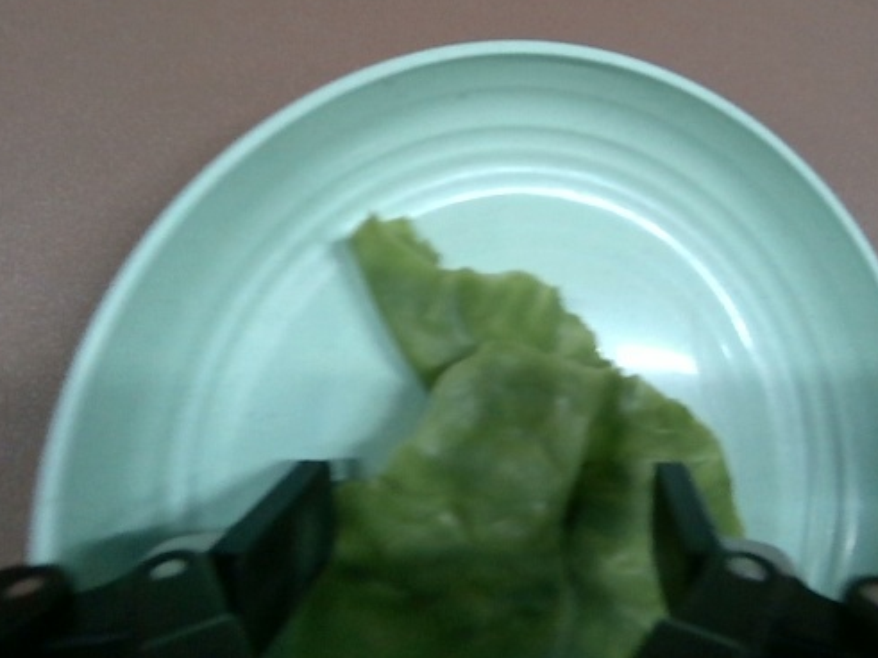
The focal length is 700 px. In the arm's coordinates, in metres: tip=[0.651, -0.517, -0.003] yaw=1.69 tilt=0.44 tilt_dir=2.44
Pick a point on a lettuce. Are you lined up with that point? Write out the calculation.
Lettuce: at (492, 549)
Where the gripper would land: (493, 507)
Error right in the image ≈ -0.008 m
Error up in the image ≈ -0.004 m
Image right, in the arm's axes = (cos(yaw), sin(yaw)) = (cos(1.69), sin(1.69)) = (-0.119, 0.993)
Image up, in the arm's axes = (-sin(yaw), cos(yaw)) = (-0.993, -0.119)
Move = error right × image right + error up × image up = -0.008 × (-0.119, 0.993) + (-0.004) × (-0.993, -0.119) = (0.005, -0.007) m
New position = tip + move = (0.651, -0.517) + (0.005, -0.007) = (0.656, -0.524) m
Length of the move = √(0.005² + (-0.007)²) = 0.009 m
Lined up (within 0.02 m)? 0.009 < 0.02, so yes
